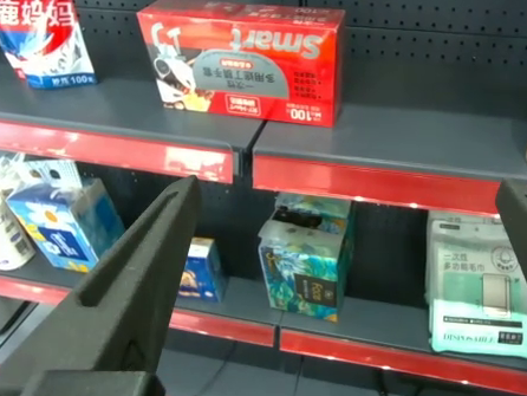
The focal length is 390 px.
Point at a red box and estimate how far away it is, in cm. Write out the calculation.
Location: (245, 57)
Edge pixels: (151, 54), (340, 68)
Apparent span = √((340 − 151)² + (68 − 54)²) = 190 px
Physical span ≈ 22.9 cm
Distance from the camera = focal length × physical span / apparent span = 390 × 22.9 / 190 = 47.0 cm
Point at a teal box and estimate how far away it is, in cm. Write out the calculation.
Location: (69, 219)
Edge pixels: (36, 242), (105, 193)
Apparent span = √((105 − 36)² + (242 − 193)²) = 85 px
Physical span ≈ 15.4 cm
Distance from the camera = focal length × physical span / apparent span = 390 × 15.4 / 85 = 70.7 cm
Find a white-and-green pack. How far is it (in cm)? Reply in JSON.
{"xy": [479, 291], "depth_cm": 68.6}
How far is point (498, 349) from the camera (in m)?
0.667
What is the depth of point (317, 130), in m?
0.482
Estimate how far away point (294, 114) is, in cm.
48.4
